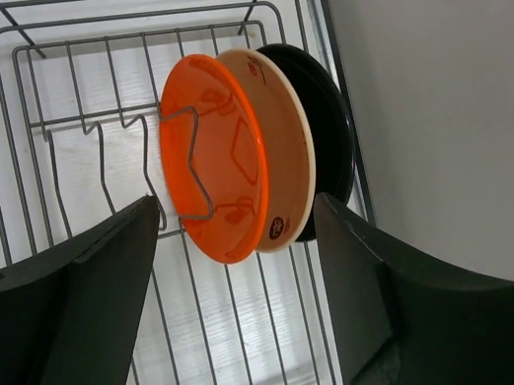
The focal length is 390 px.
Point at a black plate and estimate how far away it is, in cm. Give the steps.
Pixel: (319, 94)
Edges: (288, 46), (350, 195)
Apparent span = √((350 - 288)² + (195 - 46)²) = 161 px
Actual span ≈ 10.8 cm
Distance from the camera = focal length · actual span / apparent span = 390 · 10.8 / 161 = 26.2 cm
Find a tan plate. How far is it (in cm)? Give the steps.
Pixel: (281, 116)
Edges: (255, 51), (293, 239)
Apparent span = √((293 - 255)² + (239 - 51)²) = 192 px
Actual span ≈ 12.5 cm
Distance from the camera = focal length · actual span / apparent span = 390 · 12.5 / 192 = 25.4 cm
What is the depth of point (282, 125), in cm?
25.6
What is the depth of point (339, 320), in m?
0.11
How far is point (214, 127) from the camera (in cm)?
26.6
